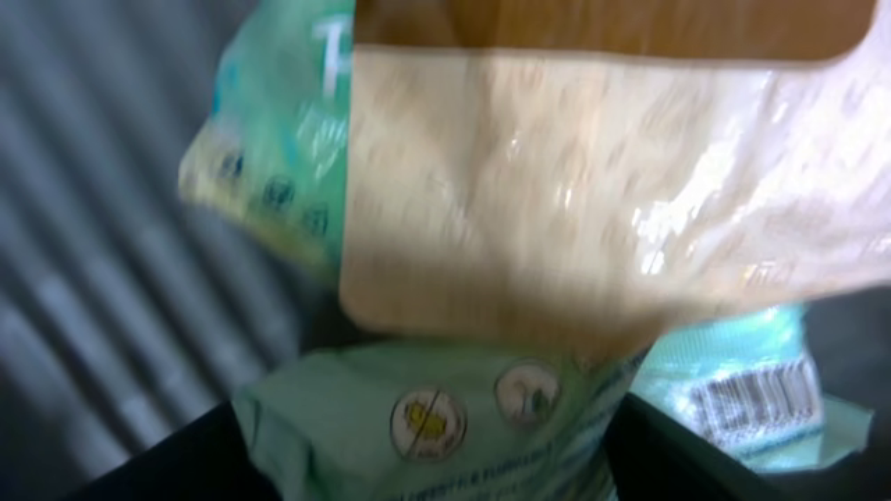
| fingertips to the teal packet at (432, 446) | 2 centimetres |
